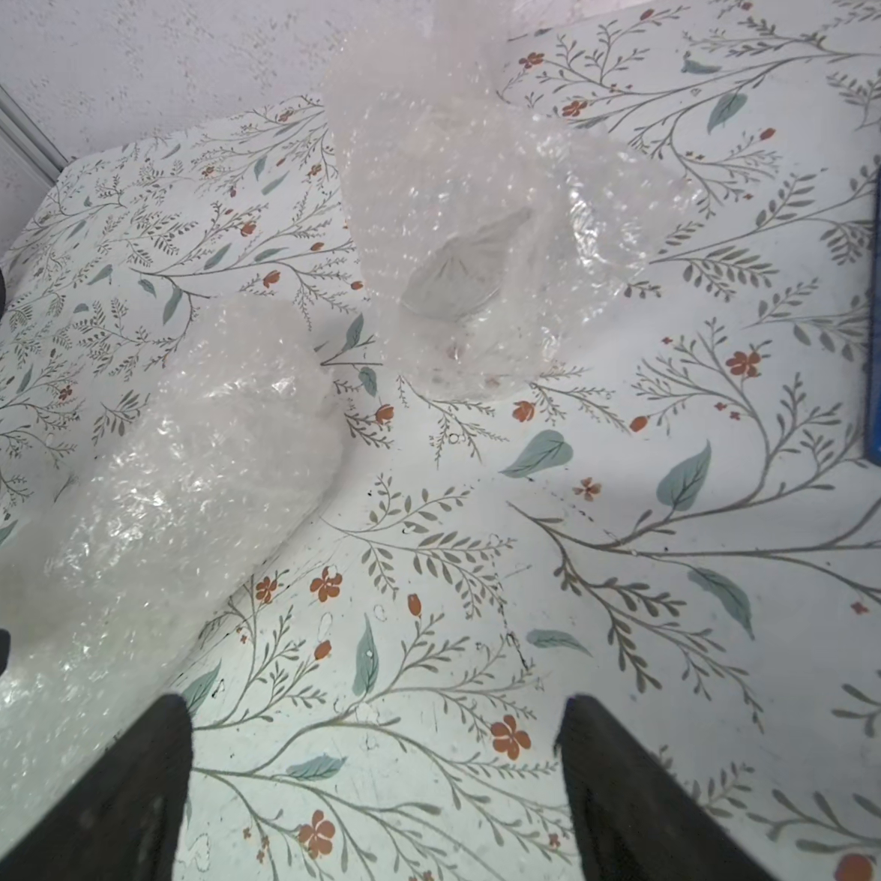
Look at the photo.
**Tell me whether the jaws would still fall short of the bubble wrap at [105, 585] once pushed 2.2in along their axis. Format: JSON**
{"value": true}

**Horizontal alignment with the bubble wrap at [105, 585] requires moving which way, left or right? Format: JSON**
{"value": "left"}

